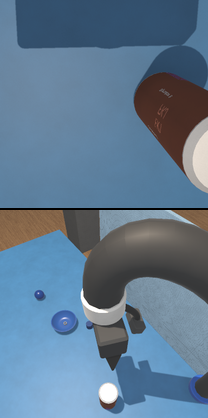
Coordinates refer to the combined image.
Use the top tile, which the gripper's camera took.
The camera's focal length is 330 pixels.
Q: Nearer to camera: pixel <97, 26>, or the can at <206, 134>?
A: The can at <206, 134>.
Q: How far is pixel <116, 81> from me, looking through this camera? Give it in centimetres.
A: 31.2 cm.
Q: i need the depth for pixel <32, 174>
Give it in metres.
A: 0.326 m.
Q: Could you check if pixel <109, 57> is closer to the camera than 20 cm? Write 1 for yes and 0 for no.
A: 0
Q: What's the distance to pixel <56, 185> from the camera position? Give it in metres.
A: 0.332 m.
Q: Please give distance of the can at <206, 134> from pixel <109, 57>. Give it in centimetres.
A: 14.1 cm.
